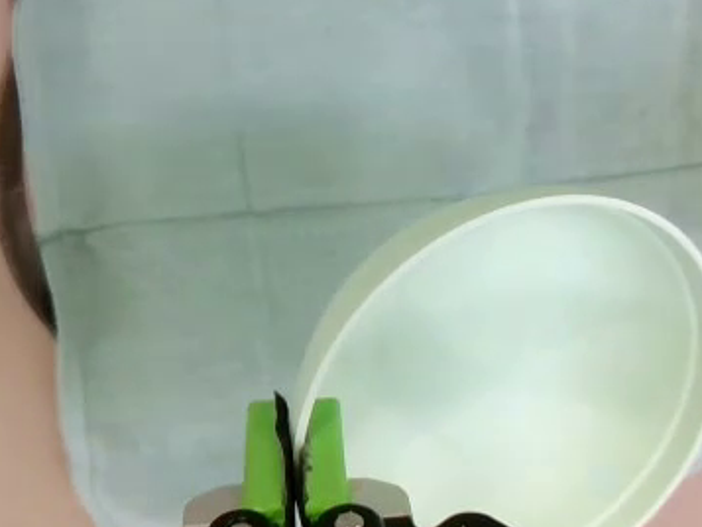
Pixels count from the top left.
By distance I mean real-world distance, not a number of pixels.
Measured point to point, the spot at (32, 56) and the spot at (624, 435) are 22.8 cm apart.
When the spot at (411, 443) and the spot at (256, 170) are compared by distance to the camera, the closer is the spot at (411, 443).
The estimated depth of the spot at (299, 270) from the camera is 28.7 cm.
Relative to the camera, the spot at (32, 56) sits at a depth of 22.8 cm.
